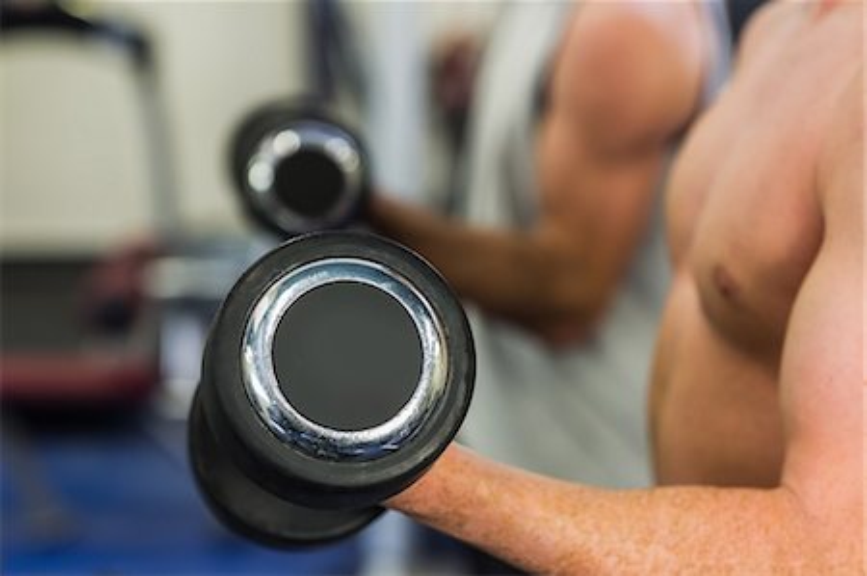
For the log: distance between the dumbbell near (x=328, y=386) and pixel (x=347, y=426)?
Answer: 33 mm.
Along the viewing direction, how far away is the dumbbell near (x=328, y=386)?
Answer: 1150 mm.
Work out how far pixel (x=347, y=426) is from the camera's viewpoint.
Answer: 1126 mm.
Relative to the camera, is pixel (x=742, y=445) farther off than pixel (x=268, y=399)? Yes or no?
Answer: Yes.
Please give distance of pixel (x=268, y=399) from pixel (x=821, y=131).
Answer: 419 mm.
